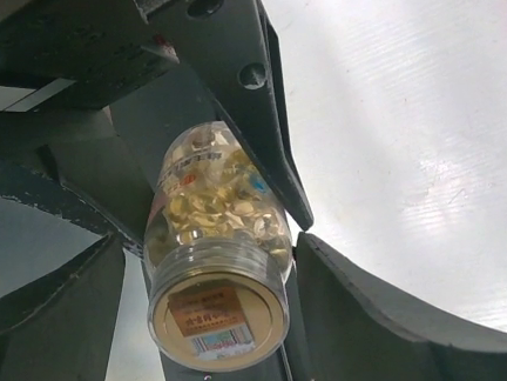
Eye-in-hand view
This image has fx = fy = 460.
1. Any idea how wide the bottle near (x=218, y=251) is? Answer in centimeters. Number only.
5.1
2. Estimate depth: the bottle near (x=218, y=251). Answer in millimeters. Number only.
131
